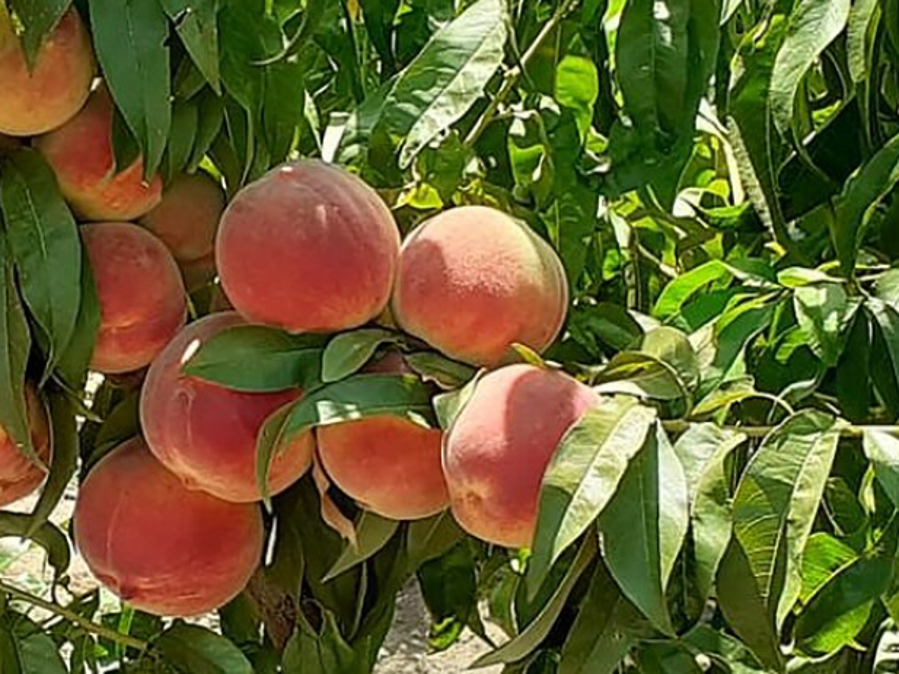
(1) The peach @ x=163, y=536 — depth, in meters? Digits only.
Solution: 1.39
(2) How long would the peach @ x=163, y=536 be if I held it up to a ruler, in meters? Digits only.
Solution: 0.08
